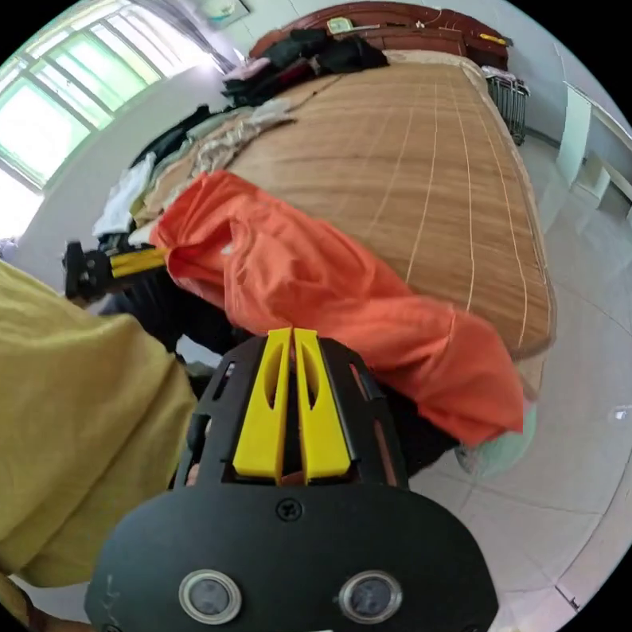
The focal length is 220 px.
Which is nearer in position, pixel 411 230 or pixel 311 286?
pixel 311 286

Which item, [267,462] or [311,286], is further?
[311,286]

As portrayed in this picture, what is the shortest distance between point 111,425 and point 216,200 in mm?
459

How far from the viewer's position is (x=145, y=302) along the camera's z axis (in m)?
0.442

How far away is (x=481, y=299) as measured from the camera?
0.801 ft

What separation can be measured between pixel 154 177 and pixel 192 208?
2.130 ft

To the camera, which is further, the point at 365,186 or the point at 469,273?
the point at 365,186

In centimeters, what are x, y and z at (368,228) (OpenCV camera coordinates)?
(8.9, -14.6, 35.8)

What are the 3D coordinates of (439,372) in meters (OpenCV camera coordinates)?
(0.111, 0.047, 0.177)

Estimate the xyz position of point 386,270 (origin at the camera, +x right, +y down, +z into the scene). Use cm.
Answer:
(8.8, -5.8, 27.2)

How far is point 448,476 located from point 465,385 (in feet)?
2.717

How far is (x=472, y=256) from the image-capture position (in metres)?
0.278

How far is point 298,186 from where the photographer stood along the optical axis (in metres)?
0.476

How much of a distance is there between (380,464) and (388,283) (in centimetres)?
23.0

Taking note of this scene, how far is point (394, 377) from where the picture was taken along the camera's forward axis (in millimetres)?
201

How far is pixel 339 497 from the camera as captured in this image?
4.3 cm

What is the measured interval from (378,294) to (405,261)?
9.0cm

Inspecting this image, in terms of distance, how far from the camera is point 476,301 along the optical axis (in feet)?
0.806

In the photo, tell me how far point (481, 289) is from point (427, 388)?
0.546 ft

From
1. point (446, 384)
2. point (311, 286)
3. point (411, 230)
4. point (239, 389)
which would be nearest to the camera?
point (239, 389)

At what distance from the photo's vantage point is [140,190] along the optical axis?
726mm

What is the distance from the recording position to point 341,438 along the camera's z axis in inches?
2.55

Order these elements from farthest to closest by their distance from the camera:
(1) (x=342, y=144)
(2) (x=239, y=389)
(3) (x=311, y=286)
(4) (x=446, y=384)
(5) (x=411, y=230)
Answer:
(1) (x=342, y=144) → (5) (x=411, y=230) → (3) (x=311, y=286) → (4) (x=446, y=384) → (2) (x=239, y=389)
